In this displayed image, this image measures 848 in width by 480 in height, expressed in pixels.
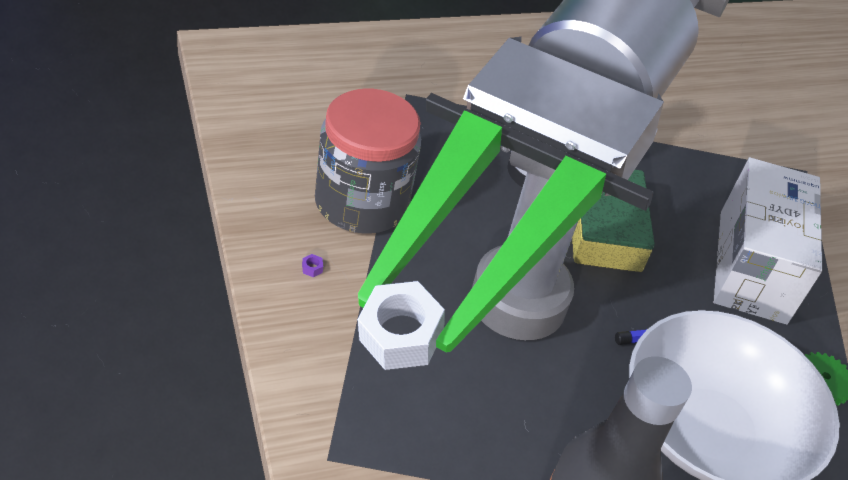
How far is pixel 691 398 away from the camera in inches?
31.12

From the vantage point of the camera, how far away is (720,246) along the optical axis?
906 millimetres

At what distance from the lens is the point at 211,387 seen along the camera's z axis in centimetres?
180.1

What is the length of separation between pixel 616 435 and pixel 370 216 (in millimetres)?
365

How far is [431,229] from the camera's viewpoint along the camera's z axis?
46.9 cm

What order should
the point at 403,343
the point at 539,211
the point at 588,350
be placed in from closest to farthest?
the point at 403,343 → the point at 539,211 → the point at 588,350

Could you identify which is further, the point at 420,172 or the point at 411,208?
the point at 420,172

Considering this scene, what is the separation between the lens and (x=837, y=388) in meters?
0.814

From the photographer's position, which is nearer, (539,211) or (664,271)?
(539,211)

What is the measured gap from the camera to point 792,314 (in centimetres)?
85.3

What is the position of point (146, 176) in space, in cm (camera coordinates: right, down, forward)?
(-58.2, -13.3, 213.0)

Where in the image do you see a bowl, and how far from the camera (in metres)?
[743,400], 0.796 metres

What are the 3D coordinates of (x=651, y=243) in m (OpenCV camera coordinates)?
(0.192, 0.003, 0.856)

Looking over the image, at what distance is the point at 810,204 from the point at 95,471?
124.5cm

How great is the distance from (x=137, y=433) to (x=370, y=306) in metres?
1.401

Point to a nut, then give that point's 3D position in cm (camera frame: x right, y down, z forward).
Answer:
[314, 261], at (-9.0, 1.8, 83.1)

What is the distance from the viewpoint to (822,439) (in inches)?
29.36

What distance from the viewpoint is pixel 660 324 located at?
78.5cm

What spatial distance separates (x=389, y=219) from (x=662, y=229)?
0.255 metres
